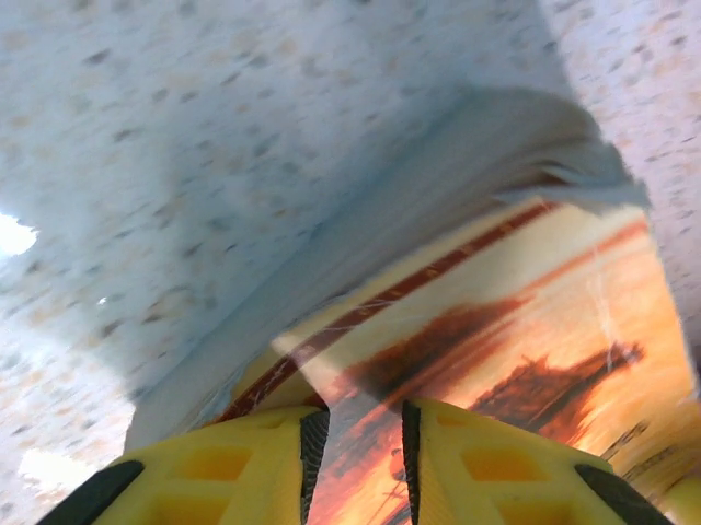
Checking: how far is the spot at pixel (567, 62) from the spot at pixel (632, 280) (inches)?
I get 2.0 inches.
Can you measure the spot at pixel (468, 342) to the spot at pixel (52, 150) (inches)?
approx 3.3 inches
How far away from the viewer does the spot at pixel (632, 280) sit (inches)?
Depth: 3.5 inches.
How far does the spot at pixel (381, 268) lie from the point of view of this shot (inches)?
It's about 3.1 inches away.
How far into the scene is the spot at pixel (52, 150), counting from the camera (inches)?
Looks like 2.9 inches.
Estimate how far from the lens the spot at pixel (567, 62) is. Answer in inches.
That's 3.7 inches.
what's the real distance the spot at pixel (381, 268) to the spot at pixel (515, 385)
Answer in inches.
Around 1.9 inches.
